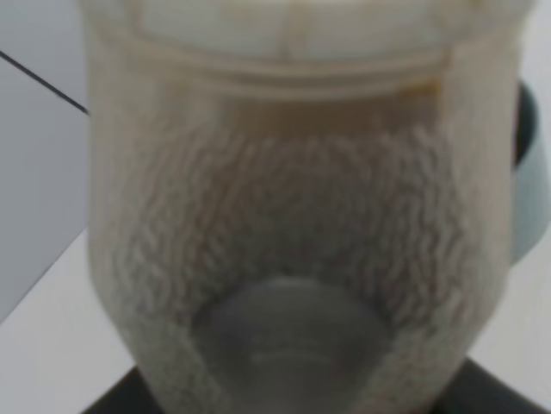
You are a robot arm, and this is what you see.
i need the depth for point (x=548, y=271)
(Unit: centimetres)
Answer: 23.2
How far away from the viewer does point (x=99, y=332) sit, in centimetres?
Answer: 38.5
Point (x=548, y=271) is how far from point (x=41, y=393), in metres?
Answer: 0.355
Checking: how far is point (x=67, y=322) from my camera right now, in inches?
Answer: 16.2
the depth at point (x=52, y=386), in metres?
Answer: 0.391
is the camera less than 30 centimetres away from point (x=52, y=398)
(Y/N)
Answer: N
